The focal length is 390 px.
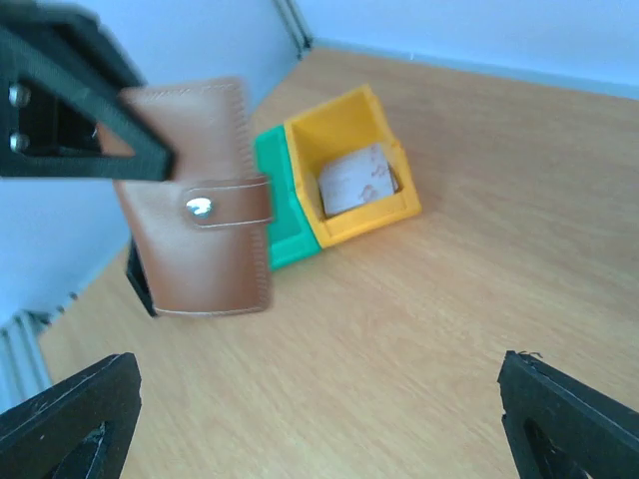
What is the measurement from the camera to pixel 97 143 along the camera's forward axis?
19.3 centimetres

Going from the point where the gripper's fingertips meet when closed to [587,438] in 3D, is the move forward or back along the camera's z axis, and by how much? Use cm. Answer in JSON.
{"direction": "back", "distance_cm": 3.0}

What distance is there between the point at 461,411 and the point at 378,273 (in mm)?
158

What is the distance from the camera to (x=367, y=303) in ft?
1.38

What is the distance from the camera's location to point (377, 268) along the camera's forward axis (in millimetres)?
437

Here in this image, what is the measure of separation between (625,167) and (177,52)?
65.4 centimetres

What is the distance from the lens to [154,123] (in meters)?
0.17

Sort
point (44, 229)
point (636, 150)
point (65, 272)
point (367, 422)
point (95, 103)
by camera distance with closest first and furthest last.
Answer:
point (95, 103), point (367, 422), point (636, 150), point (44, 229), point (65, 272)

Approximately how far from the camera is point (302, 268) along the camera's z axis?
479 mm

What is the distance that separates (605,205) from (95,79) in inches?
16.76

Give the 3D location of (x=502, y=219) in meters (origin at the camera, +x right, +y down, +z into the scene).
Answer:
(0.194, -0.018, 0.408)

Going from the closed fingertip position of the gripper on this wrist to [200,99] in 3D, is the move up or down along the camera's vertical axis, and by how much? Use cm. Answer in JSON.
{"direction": "up", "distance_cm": 9.0}

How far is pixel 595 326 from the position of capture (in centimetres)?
32.4

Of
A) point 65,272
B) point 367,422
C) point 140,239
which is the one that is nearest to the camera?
point 140,239

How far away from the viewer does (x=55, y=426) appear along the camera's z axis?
6.6cm

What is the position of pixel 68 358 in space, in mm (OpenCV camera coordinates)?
(-361, 178, 565)

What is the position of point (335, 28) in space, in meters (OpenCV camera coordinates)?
(0.035, -0.381, 0.713)

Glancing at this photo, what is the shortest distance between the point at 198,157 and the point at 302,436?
1.009ft

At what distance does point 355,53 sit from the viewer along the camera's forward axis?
2.222 ft

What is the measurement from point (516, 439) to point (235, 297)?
0.418 ft

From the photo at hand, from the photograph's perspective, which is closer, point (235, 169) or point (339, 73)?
point (235, 169)

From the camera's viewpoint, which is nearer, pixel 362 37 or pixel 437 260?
pixel 437 260

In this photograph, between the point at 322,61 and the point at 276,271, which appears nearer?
the point at 276,271

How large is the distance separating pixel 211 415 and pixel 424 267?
0.921ft

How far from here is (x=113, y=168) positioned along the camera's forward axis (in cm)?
17.1

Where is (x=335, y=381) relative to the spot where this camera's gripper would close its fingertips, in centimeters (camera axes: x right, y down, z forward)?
(1.8, 11.0, 29.3)

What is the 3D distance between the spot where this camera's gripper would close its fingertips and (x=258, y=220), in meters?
0.09
